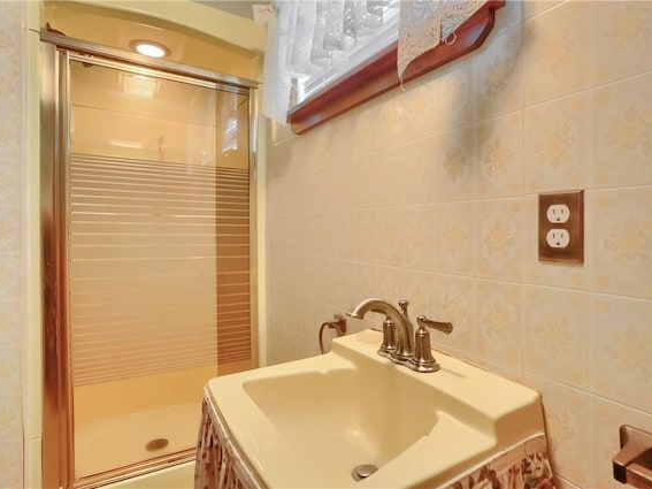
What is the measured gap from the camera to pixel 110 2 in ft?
4.73

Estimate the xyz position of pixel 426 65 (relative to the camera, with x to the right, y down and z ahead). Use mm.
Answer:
(234, -419, 818)

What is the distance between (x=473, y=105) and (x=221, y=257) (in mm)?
1426

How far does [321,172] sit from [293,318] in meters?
0.64

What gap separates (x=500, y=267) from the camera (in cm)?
68

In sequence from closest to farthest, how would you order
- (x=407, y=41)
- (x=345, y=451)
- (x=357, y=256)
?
(x=407, y=41), (x=345, y=451), (x=357, y=256)

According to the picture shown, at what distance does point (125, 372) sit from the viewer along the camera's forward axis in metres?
1.61

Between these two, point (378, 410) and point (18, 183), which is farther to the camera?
point (18, 183)

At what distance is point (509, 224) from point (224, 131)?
1.61 metres

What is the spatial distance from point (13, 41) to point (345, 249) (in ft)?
4.79

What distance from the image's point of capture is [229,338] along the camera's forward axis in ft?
5.93

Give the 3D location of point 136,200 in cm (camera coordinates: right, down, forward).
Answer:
(-88, -20, 166)

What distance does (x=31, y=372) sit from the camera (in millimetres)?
1342

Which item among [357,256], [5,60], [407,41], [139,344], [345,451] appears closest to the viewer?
[407,41]

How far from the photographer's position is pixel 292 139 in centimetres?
147

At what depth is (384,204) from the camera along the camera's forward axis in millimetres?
975

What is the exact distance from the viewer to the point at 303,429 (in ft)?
2.68

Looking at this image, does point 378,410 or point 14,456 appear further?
point 14,456

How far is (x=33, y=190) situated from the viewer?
1.35m

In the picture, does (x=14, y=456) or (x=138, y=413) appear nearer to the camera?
(x=14, y=456)

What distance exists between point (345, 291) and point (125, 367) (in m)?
1.15

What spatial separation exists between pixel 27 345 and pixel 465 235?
1.59 m

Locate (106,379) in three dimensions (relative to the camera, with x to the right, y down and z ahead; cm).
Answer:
(-97, 60, 158)
